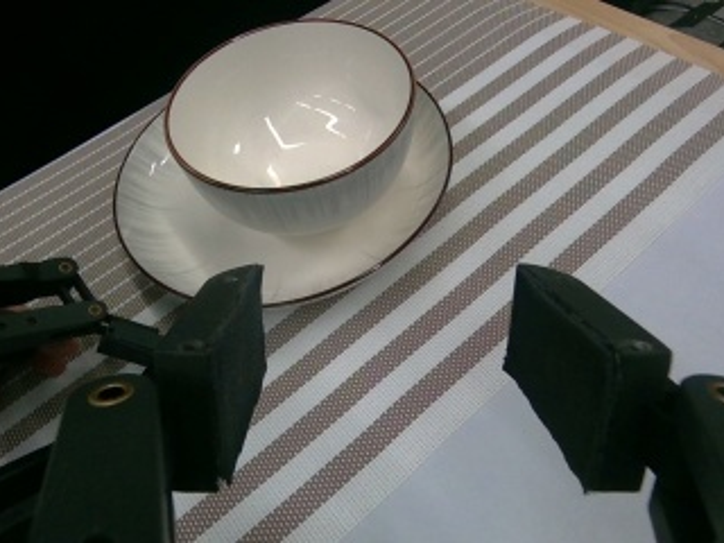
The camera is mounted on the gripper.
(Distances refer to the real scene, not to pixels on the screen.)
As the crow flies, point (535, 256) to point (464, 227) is 3.8 cm.
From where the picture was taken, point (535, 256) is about 24.4 cm away.
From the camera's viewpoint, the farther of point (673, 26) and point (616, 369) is point (673, 26).
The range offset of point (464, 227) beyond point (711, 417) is 19.6 cm.
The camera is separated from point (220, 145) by 24.7 cm.
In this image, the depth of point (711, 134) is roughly 27.3 cm.
